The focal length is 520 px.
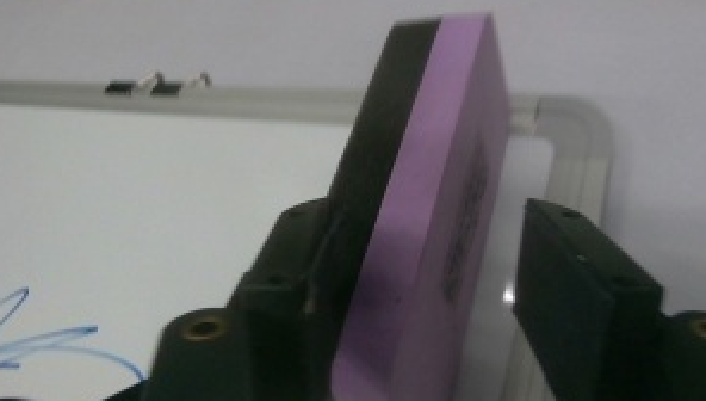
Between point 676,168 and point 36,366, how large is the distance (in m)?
0.237

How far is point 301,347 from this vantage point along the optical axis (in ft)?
0.241

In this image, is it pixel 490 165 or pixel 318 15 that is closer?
pixel 490 165

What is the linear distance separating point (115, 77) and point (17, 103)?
0.059 m

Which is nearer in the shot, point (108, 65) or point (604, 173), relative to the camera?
point (604, 173)

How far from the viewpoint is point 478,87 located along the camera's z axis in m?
0.144

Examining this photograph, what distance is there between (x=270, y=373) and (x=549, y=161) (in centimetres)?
12.8

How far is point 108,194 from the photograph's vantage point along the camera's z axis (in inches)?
9.36

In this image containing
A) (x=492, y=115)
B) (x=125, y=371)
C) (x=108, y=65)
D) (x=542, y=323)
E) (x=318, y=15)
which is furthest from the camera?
(x=108, y=65)

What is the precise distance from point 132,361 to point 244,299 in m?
0.136

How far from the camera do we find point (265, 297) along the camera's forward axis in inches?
2.84

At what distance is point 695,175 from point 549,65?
0.229 ft

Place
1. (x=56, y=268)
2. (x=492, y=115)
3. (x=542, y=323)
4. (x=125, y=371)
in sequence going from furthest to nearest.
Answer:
(x=56, y=268), (x=125, y=371), (x=492, y=115), (x=542, y=323)

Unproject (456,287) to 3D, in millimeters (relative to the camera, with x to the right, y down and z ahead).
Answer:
(28, 23, 137)

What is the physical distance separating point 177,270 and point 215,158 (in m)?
0.052

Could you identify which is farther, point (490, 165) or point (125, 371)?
point (125, 371)

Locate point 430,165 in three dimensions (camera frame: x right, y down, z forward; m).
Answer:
(0.019, -0.008, 0.125)

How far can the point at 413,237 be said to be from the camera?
115 mm

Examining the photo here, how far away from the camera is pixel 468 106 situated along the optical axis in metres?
0.137

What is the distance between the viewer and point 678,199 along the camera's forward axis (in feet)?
0.505

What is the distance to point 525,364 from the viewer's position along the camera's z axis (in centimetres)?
13.8

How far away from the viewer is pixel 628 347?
0.069 m

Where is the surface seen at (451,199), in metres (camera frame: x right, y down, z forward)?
(0.025, 0.000, 0.129)
